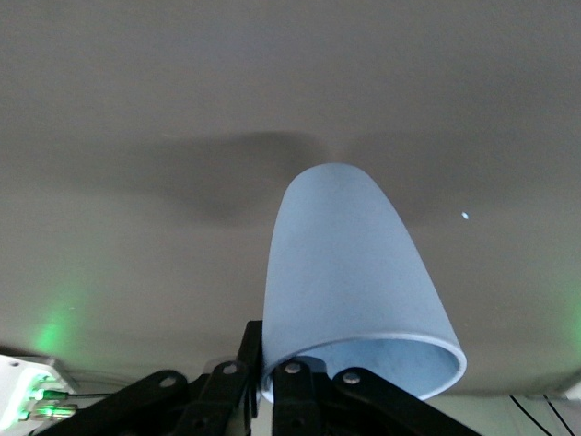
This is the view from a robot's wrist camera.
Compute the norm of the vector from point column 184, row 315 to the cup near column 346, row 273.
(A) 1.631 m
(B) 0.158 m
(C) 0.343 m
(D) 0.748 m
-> C
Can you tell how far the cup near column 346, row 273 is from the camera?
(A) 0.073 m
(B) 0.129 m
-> B
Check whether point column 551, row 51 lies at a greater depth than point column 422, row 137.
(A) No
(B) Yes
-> A
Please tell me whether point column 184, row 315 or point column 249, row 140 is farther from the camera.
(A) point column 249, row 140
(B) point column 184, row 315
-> B
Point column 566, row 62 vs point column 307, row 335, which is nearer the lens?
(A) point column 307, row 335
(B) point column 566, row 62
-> A
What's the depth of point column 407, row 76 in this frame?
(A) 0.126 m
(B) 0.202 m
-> B
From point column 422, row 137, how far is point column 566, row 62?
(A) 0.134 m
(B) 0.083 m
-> B
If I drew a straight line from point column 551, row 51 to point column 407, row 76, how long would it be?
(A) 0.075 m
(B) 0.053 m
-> A
